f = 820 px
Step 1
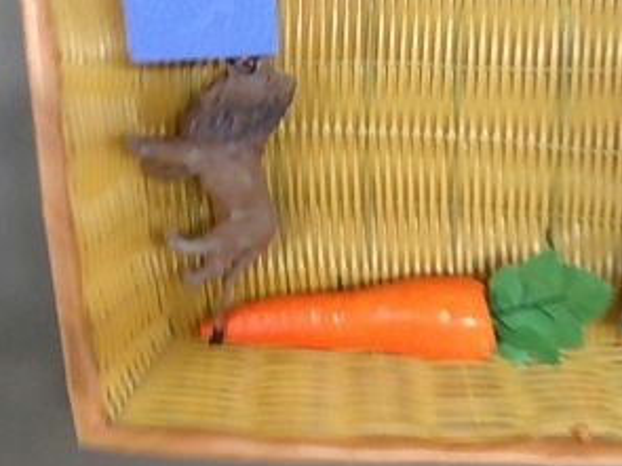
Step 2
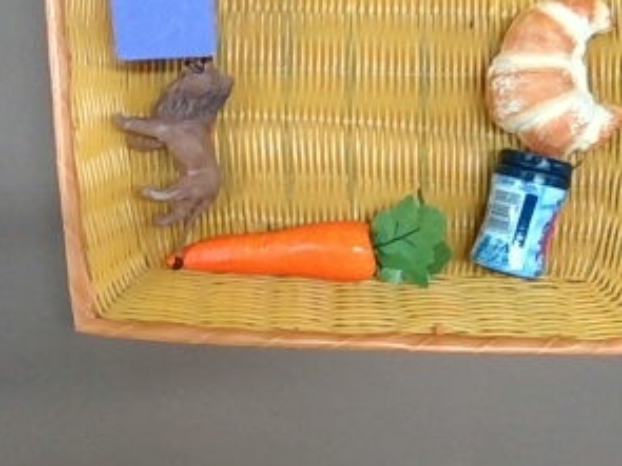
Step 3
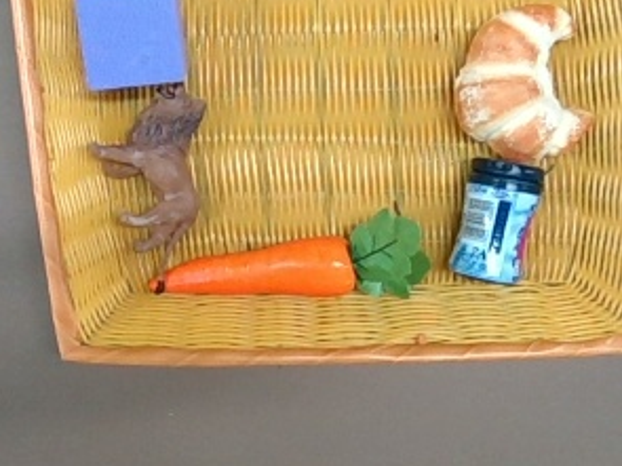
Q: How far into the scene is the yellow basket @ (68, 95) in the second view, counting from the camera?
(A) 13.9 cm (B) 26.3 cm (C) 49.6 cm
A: C
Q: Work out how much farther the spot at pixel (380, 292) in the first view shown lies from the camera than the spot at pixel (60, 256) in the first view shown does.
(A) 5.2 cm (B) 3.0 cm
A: A
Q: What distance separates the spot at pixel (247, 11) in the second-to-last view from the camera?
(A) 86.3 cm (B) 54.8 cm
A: B
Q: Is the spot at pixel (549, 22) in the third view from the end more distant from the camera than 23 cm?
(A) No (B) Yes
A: B
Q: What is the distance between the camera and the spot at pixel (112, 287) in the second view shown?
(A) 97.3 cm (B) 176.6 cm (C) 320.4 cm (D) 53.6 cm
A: D
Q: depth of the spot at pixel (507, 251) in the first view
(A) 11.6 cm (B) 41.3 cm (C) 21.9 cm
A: B
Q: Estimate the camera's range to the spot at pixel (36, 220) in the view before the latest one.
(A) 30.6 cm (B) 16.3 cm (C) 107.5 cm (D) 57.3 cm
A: D
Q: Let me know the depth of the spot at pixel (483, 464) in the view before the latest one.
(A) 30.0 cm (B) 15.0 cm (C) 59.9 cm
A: C
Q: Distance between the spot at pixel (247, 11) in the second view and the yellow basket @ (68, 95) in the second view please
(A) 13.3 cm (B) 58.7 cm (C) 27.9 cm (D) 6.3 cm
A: A
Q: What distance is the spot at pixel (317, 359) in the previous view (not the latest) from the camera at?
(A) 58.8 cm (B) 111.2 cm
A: A
